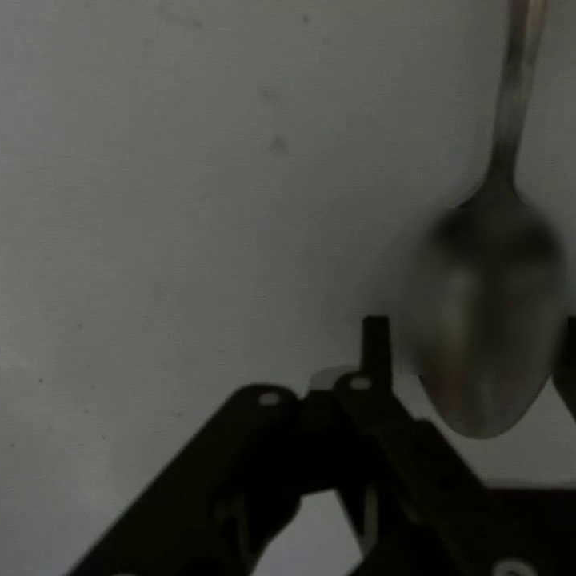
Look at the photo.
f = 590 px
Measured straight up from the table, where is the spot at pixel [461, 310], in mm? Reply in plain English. Relative to the table, the height of the spot at pixel [461, 310] is 20 mm.
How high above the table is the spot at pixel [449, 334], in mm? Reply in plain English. The spot at pixel [449, 334] is 20 mm above the table.
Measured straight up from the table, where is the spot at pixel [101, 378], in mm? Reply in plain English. Relative to the table, the height of the spot at pixel [101, 378] is 0 mm.
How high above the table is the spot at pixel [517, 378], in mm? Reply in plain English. The spot at pixel [517, 378] is 22 mm above the table.
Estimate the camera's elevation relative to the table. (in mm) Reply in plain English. The lens's height over the table is 155 mm.
